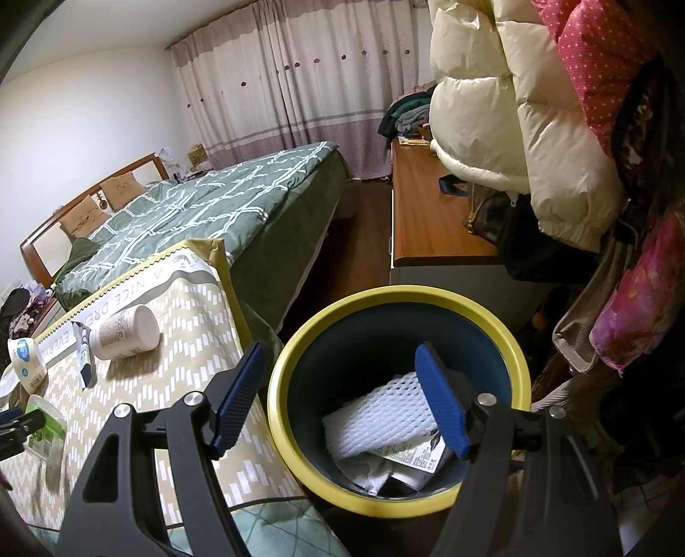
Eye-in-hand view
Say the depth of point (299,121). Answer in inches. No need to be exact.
97 in.

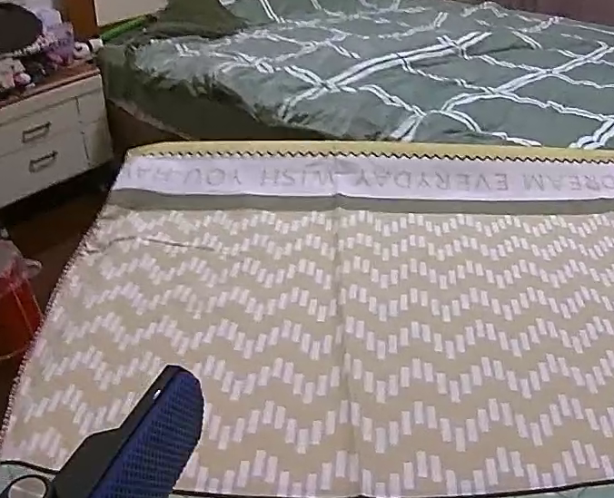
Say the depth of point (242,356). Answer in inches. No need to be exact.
13 in.

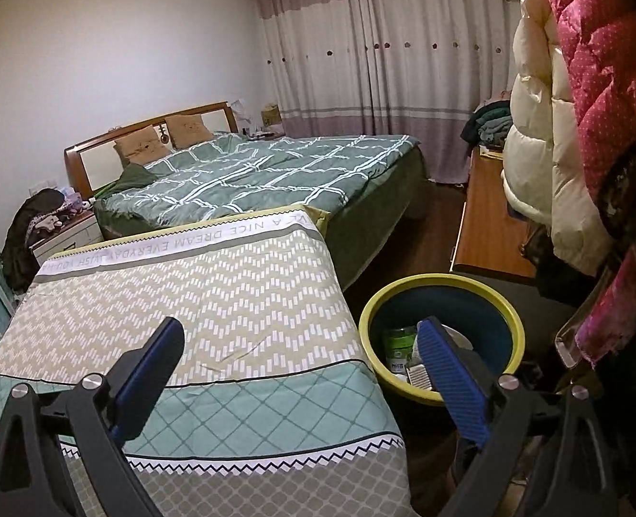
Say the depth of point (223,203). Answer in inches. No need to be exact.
47 in.

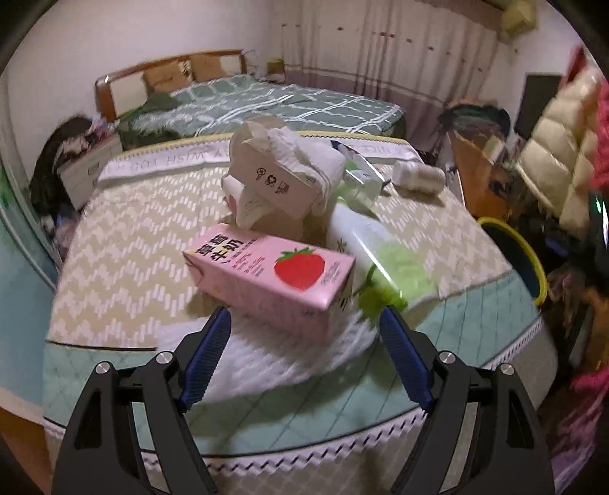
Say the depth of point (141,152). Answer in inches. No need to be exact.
13 in.

